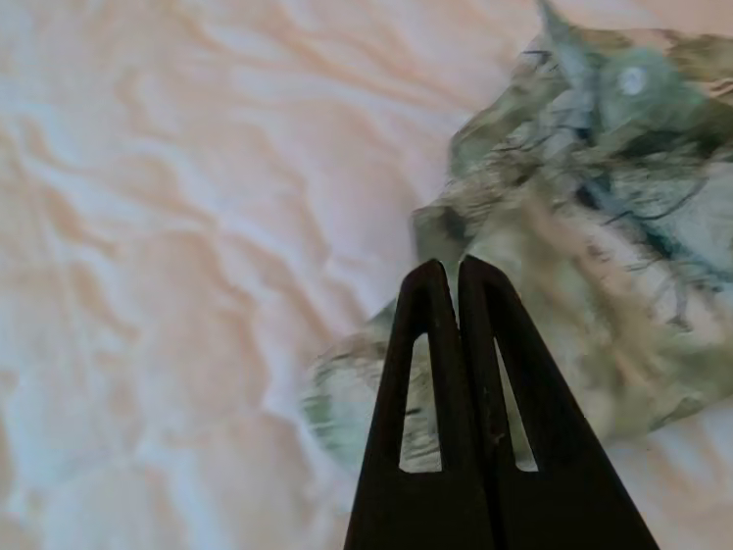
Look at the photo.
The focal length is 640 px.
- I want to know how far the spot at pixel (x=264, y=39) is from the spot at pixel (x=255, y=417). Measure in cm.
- 29.3 centimeters or so.
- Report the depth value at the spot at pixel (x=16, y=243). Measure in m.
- Close to 0.368 meters.
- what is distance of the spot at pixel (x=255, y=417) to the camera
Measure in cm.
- Around 31.4 centimeters.
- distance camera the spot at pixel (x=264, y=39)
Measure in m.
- Depth: 0.475 meters.
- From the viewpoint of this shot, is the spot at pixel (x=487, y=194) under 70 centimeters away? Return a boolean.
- True
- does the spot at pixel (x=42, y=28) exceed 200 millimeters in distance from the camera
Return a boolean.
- True
